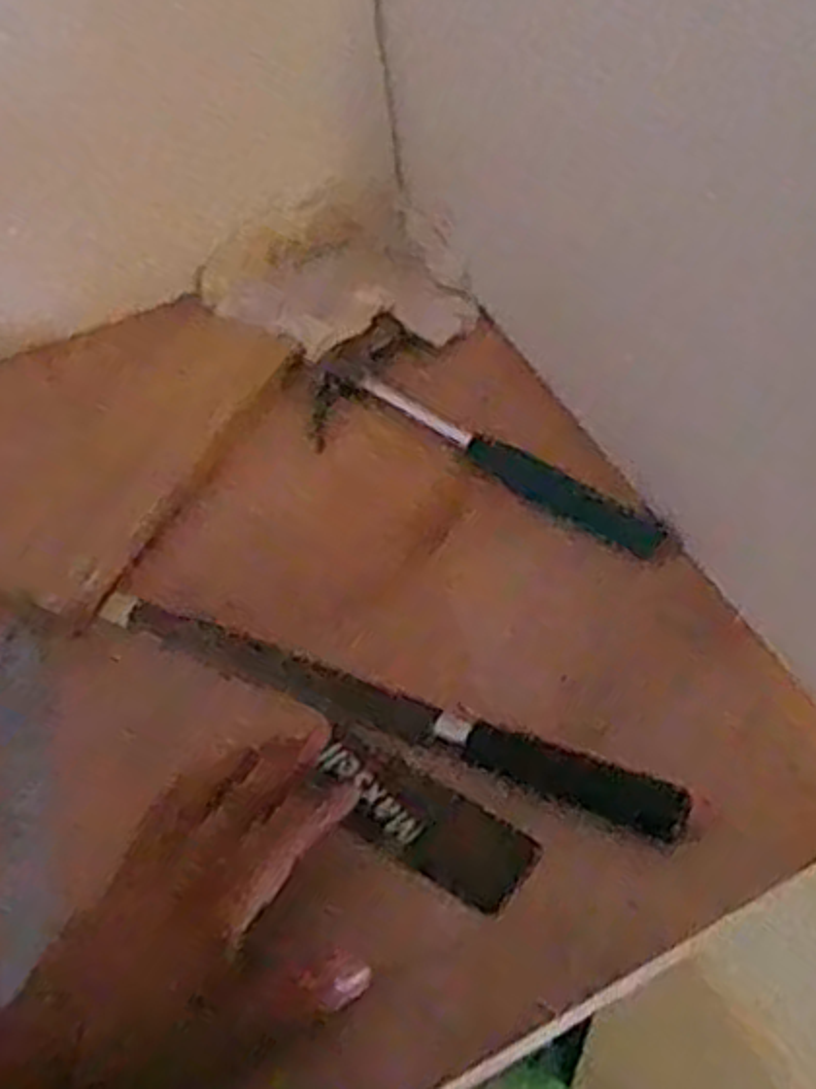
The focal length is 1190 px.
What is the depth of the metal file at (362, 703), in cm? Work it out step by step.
Edges: (102, 602), (690, 822)
Real span ≈ 32.0 cm
Span in the image = √((690 - 102)² + (822 - 602)²) = 628 px
Depth = focal length × real span / span in the image = 1190 × 32.0 / 628 = 60.6 cm
